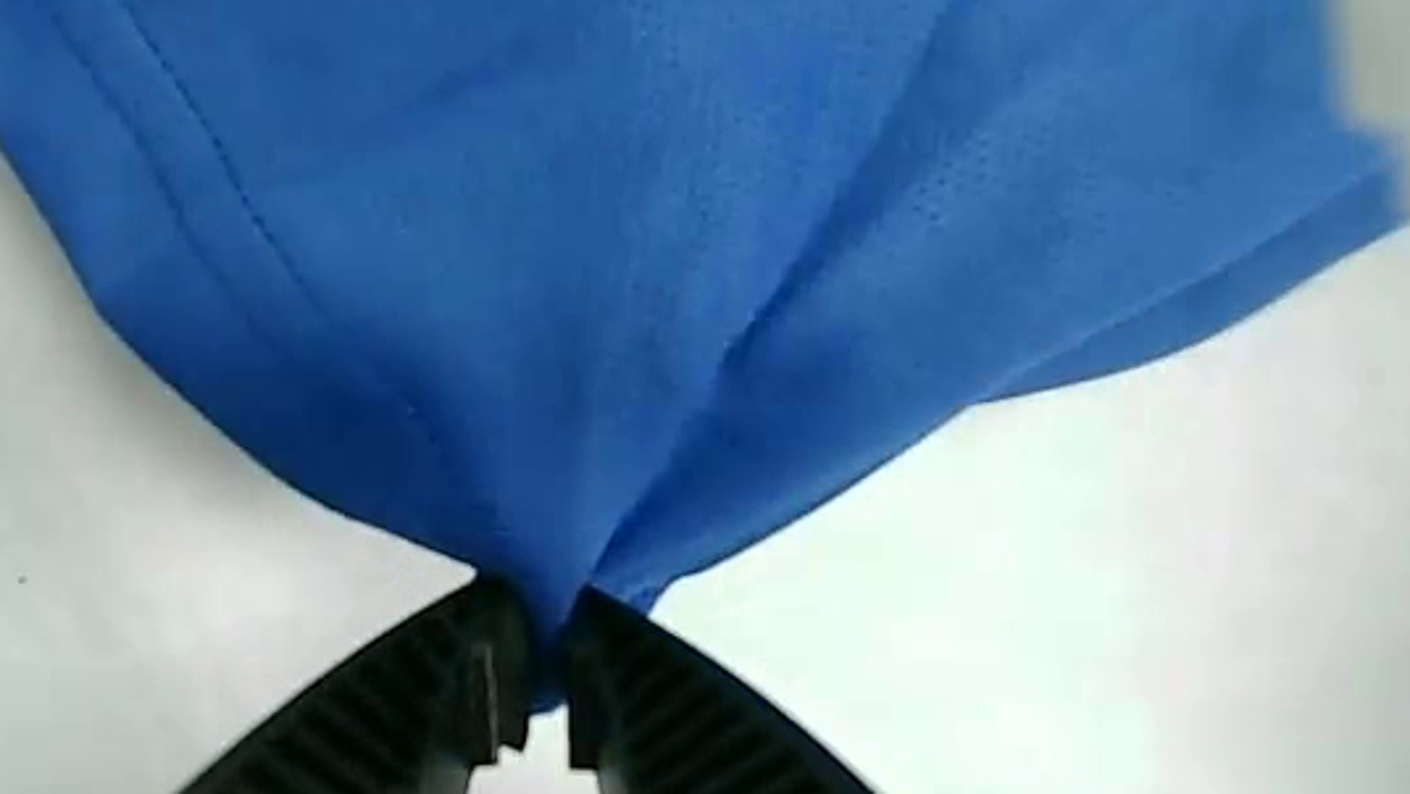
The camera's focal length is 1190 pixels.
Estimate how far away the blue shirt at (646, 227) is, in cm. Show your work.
Real size ≈ 17.0 cm
Opposite edges: (53, 227), (1392, 227)
Size in the image = 1392 − 53 = 1339 px
Distance from the camera = focal length × real size / size in the image = 1190 × 17.0 / 1339 = 15.1 cm
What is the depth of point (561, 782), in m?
0.19
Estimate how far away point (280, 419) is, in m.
0.15
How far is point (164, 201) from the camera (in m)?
0.15
